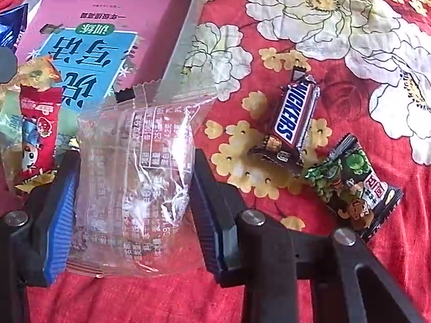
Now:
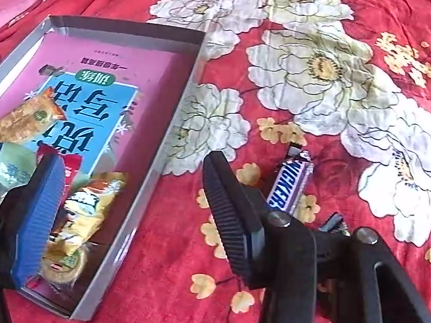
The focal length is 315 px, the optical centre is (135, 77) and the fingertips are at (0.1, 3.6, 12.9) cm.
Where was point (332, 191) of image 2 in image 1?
[343, 113]
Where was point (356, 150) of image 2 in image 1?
[362, 72]
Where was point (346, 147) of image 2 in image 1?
[352, 70]
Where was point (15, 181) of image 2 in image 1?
[20, 131]
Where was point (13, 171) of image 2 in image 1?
[17, 121]
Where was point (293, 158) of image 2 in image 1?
[298, 81]
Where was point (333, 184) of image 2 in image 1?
[343, 106]
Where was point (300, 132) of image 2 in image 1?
[303, 58]
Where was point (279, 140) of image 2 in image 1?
[283, 67]
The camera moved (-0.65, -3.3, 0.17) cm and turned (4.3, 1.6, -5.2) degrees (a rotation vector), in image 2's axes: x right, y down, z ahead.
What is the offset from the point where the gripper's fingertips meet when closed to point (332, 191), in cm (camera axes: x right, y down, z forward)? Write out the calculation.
Match in image 1: (343, 113)
Lens distortion: too large to triangulate
Estimated depth ≈ 19.7 cm
Right of the camera ≈ 15.3 cm
Down from the camera ≈ 8.8 cm
Offset = (right, down, depth) − fingertips = (15.3, 8.8, 19.7) − (0.1, 3.6, 12.9) = (15.2, 5.2, 6.8) cm
Is that point where the fingertips would close? no
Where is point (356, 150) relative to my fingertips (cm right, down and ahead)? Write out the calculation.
Match in image 1: (362, 72)
Lens distortion: too large to triangulate
Estimated depth ≈ 21.0 cm
Right of the camera ≈ 18.4 cm
Down from the camera ≈ 6.1 cm
Offset = (right, down, depth) − fingertips = (18.4, 6.1, 21.0) − (0.1, 3.6, 12.9) = (18.3, 2.5, 8.1) cm
Is that point where the fingertips would close? no
